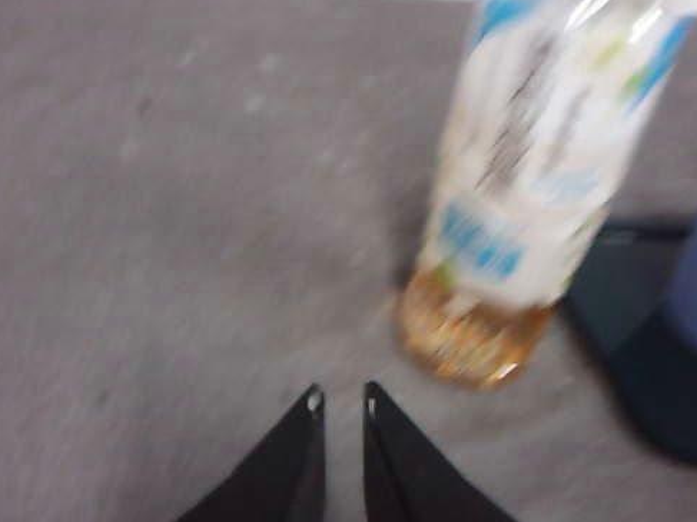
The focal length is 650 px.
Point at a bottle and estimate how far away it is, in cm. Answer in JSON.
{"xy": [571, 50], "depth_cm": 18.5}
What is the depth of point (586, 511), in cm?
24.9
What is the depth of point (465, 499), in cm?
8.1
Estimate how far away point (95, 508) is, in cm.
22.7
